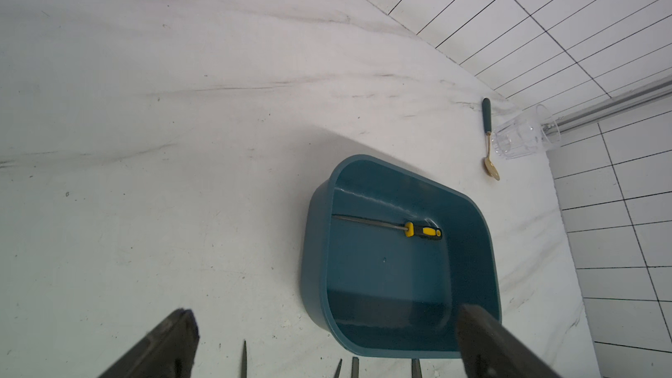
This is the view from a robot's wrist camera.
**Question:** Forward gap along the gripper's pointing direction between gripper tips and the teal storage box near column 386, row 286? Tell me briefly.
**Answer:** Estimated 16.6cm.

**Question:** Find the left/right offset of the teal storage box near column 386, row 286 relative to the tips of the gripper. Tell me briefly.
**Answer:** Maybe 8.1cm right.

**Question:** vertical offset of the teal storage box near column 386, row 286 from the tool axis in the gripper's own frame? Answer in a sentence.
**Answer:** It's 18.2cm down in the gripper's frame.

